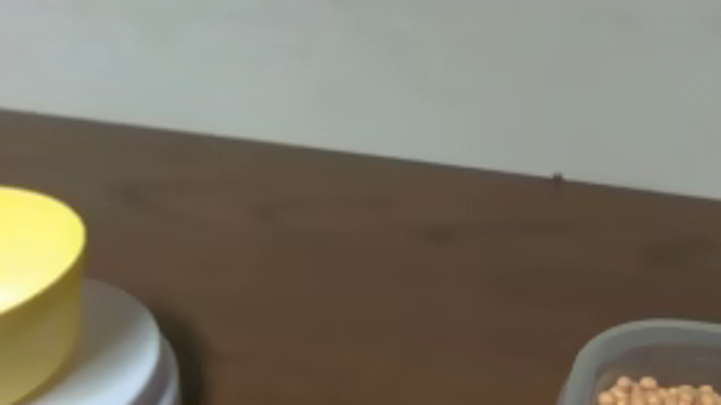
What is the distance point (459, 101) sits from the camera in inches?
24.31

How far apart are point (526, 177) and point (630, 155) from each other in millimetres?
71

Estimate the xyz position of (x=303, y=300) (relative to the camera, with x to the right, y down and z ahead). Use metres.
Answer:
(-0.029, 0.051, 0.475)

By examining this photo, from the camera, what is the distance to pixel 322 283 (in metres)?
0.493

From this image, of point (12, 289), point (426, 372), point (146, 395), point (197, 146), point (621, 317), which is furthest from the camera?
point (197, 146)

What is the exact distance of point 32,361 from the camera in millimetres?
330

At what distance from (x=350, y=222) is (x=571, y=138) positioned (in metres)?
0.163

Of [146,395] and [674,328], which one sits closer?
[674,328]

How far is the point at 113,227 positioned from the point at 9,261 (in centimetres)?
17.2

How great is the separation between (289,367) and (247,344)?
0.029 meters

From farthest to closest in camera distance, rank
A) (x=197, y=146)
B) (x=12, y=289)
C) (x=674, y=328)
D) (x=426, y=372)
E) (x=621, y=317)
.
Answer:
(x=197, y=146)
(x=621, y=317)
(x=426, y=372)
(x=12, y=289)
(x=674, y=328)

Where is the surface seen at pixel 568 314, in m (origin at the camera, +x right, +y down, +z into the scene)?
(0.108, 0.058, 0.461)

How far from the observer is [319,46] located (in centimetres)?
63.2

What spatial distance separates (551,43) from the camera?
1.915 feet

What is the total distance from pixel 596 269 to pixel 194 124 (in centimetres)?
32.4

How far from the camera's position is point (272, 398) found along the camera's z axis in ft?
1.311

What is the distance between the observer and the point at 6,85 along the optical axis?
72.1 cm

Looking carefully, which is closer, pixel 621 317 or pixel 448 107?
pixel 621 317

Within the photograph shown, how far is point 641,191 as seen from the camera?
602 mm

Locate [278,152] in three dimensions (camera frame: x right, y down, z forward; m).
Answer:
(-0.056, -0.034, 0.660)

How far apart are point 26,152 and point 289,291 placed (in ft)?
0.875

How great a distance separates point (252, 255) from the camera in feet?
1.707
